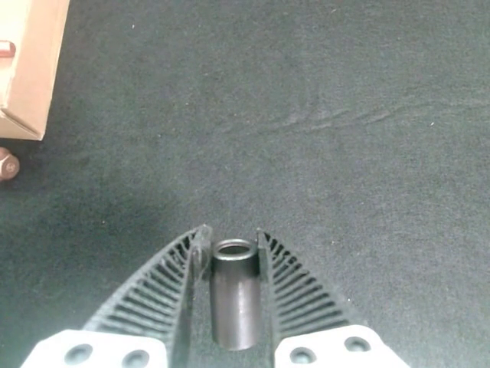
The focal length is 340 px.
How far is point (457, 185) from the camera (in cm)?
22.1
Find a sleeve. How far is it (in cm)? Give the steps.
Location: (232, 291)
Edge pixels: (235, 239), (235, 350)
Apparent span = 350 - 239 = 111 px
Physical span: about 4.1 cm
Depth = focal length * physical span / apparent span = 340 * 4.1 / 111 = 12.6 cm
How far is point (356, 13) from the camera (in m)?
0.254
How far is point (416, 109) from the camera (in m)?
0.235
